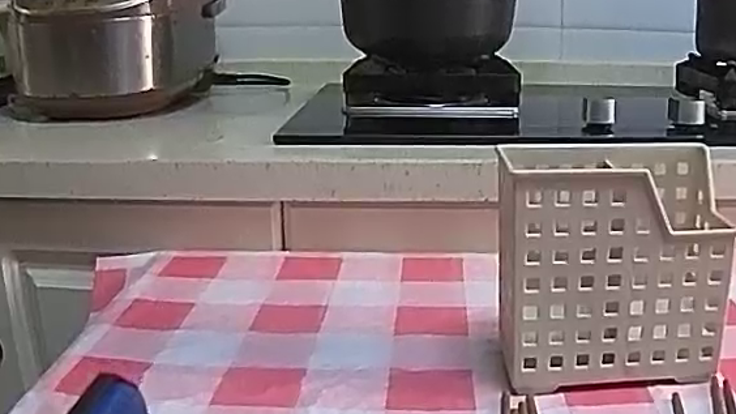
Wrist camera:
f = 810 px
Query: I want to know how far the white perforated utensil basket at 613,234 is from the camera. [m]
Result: About 0.484 m.
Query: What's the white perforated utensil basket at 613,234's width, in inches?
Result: About 5.8 in.
